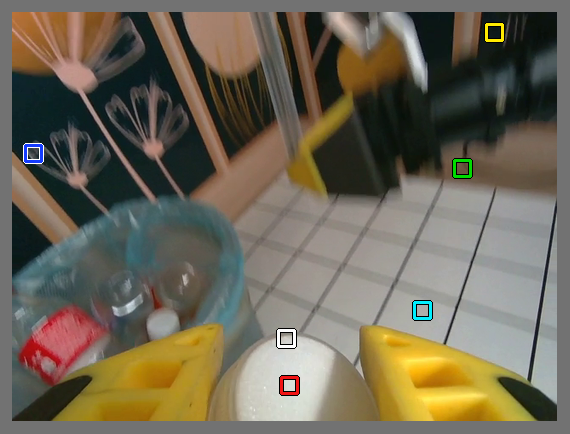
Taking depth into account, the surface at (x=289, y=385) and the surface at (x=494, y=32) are 28.2 inches apart.
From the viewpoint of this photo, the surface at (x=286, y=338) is 3.3 inches away.
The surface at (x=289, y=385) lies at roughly 2.9 inches from the camera.
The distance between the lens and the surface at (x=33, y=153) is 19.4 inches.
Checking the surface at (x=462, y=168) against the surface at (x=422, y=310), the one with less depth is the surface at (x=422, y=310).
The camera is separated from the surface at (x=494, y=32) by 22.7 inches.
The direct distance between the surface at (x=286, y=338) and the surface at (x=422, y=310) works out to 19.8 inches.
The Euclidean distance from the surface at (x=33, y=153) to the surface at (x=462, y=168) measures 32.0 inches.
